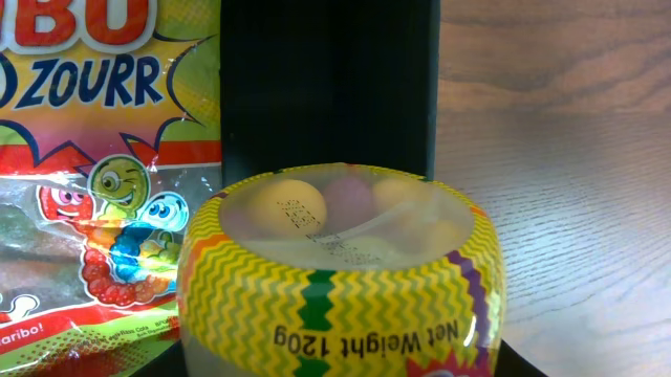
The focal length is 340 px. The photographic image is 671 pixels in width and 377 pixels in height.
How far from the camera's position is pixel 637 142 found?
10.63 inches

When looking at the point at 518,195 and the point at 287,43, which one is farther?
the point at 518,195

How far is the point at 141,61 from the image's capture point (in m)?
0.105

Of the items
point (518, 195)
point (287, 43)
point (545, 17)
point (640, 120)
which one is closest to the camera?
point (287, 43)

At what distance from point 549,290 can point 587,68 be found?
0.172 metres

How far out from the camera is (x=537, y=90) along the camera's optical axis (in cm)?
21.4

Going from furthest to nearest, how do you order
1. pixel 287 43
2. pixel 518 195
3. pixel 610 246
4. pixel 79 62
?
pixel 610 246 → pixel 518 195 → pixel 287 43 → pixel 79 62

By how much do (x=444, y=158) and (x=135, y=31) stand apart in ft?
0.524

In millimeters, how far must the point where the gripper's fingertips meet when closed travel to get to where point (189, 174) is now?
70

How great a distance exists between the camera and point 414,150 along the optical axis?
103 mm

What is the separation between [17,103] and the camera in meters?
0.095

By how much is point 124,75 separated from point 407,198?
9.3cm

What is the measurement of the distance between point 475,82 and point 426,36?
119 millimetres

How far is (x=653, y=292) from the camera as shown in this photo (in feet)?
1.144

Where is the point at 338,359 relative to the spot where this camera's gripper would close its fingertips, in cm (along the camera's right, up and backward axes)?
(0.1, 0.9, 4.6)

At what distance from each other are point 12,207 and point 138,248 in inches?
1.46

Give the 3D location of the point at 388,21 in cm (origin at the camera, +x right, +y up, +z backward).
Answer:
(1.6, 5.3, -10.8)

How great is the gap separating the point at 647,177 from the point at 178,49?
0.366 metres

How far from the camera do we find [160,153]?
113mm

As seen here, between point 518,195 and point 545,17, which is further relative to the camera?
point 518,195

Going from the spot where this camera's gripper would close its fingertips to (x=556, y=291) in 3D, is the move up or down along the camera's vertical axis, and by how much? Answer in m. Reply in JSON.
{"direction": "down", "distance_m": 0.051}

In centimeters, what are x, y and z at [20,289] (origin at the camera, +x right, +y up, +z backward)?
(-10.5, -3.3, -11.2)

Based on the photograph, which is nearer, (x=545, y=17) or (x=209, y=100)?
(x=209, y=100)

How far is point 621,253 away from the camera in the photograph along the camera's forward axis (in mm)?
304

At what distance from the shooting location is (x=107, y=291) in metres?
0.123

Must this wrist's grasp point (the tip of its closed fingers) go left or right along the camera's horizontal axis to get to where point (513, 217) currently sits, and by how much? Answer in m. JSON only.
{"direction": "right", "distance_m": 0.123}

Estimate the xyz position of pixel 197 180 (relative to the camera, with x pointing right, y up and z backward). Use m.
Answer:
(-0.051, 0.003, -0.123)
